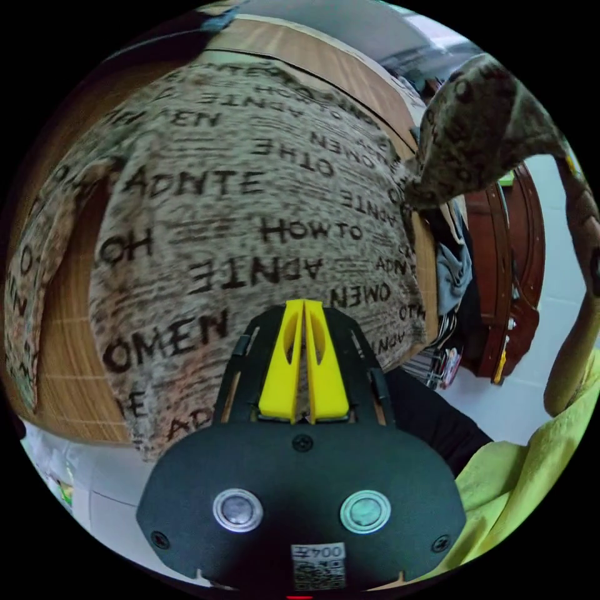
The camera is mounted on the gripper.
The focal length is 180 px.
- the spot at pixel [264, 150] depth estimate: 0.192 m
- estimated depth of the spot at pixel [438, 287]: 0.551 m
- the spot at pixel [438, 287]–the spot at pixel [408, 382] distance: 0.395 m
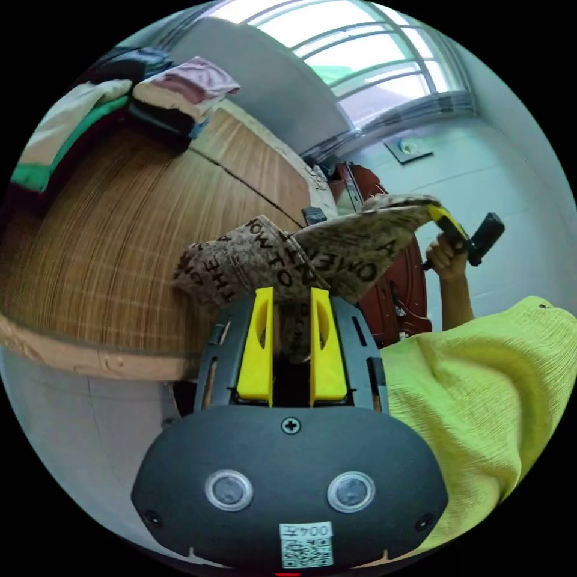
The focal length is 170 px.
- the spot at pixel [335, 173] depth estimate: 1.807 m
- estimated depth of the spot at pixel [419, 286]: 1.160 m
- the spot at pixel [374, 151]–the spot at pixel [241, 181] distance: 2.150 m
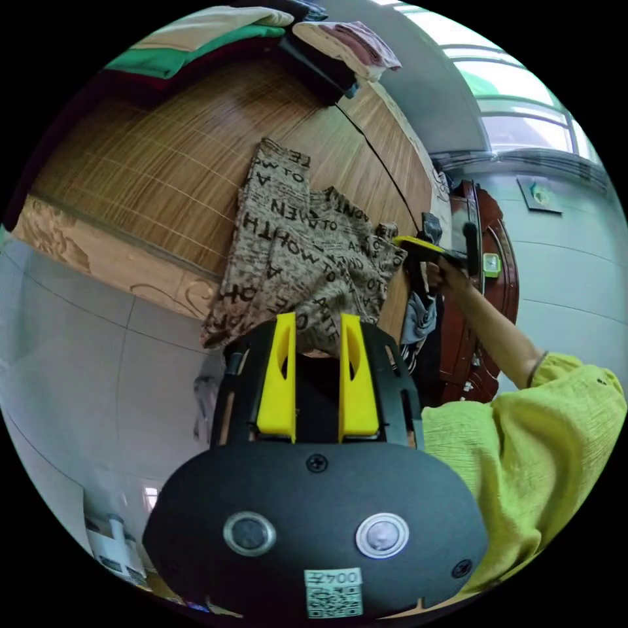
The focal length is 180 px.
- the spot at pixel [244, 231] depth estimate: 0.285 m
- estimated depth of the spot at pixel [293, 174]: 0.350 m
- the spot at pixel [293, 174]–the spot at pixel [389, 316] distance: 0.601 m
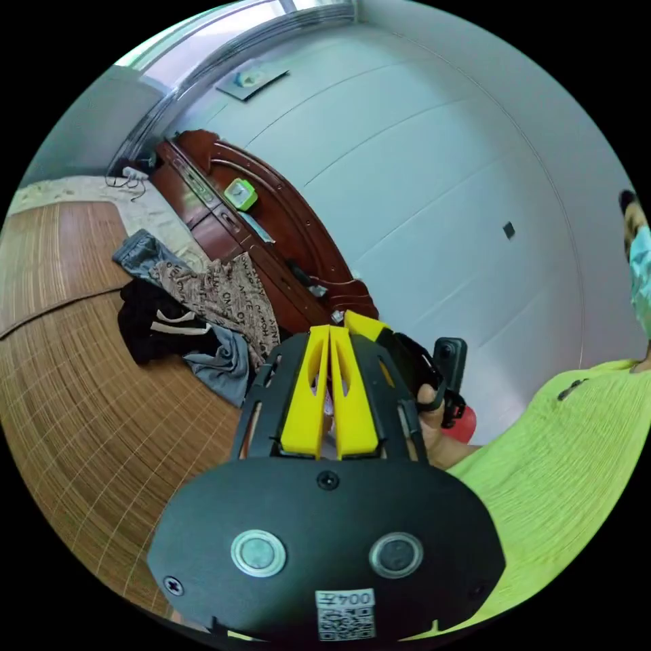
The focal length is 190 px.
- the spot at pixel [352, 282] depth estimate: 1.156 m
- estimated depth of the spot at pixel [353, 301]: 1.180 m
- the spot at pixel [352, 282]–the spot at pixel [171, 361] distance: 1.018 m
